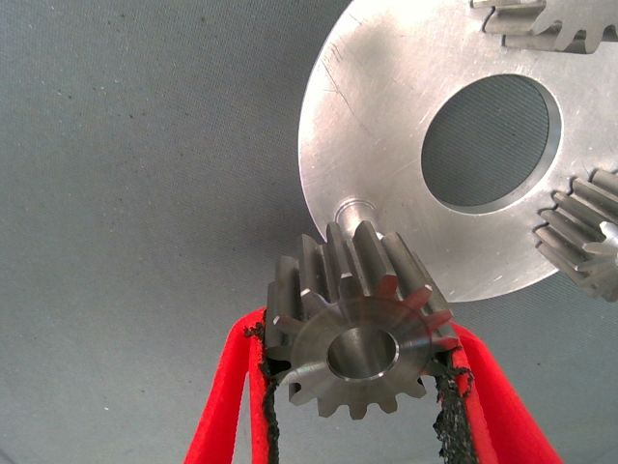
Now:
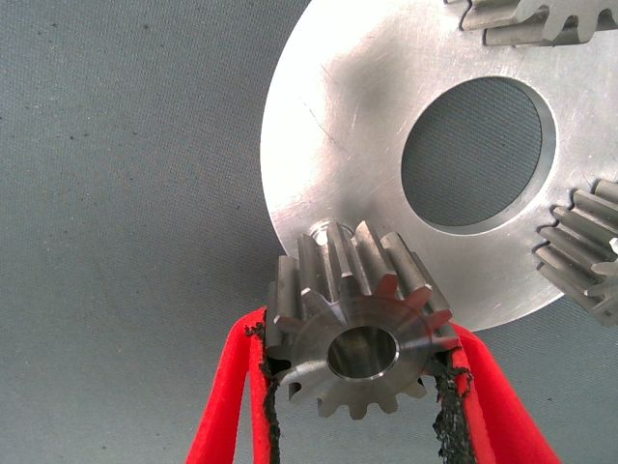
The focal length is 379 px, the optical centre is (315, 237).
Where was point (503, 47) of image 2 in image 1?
[520, 49]
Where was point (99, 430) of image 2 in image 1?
[139, 376]
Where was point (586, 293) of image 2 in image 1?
[576, 268]
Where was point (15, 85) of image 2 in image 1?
[85, 68]
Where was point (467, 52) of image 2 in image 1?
[488, 52]
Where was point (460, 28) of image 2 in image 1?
[482, 30]
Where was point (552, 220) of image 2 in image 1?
[552, 204]
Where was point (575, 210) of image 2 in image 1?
[573, 196]
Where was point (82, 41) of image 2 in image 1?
[146, 30]
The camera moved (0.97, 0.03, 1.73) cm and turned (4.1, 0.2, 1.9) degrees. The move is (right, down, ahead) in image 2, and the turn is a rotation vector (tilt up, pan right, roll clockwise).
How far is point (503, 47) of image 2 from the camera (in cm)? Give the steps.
Match in image 1: (520, 49)
Lens distortion: small
Corrected for the turn = (520, 49) rotated by (-4.1, -0.2, -1.9) degrees = (506, 76)
Disparity in y = 76 - 47 = 29 px
Pixels from centre = 76 - 237 = -161 px
Depth = (focal length * move down - pixels from centre * move ahead) / disparity = (379 * 0.03 - (-161) * 1.73) / 29 = (11.37 - (-278.53)) / 29 = 289.9 / 29 = 10.0 cm
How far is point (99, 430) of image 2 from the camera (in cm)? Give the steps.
Match in image 1: (139, 376)
Lens distortion: small
Corrected for the turn = (139, 376) rotated by (-4.1, -0.2, -1.9) degrees = (137, 414)
Disparity in x = 137 - 99 = 38 px
Pixels from centre = 137 - 315 = -178 px
Depth = (focal length * move right - pixels from centre * move ahead) / disparity = (379 * 0.97 - (-178) * 1.73) / 38 = (367.63 - (-307.94)) / 38 = 675.57 / 38 = 17.8 cm
